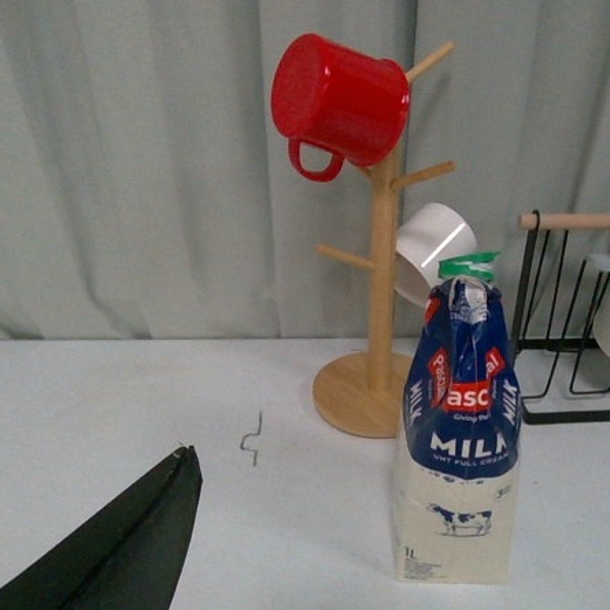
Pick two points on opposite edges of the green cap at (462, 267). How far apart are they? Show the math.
Actual span ≈ 2.8 cm
Edges: (439, 267), (492, 267)
Span in the image = 492 - 439 = 53 px
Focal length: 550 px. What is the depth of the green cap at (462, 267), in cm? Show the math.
Distance from the camera = focal length · actual span / span in the image = 550 · 2.8 / 53 = 29.1 cm
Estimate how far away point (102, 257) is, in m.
0.554
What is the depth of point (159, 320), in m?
0.598
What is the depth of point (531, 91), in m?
0.468
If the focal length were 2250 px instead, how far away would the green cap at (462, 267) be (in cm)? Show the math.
Distance from the camera = focal length · actual span / span in the image = 2250 · 2.8 / 53 = 118.9 cm
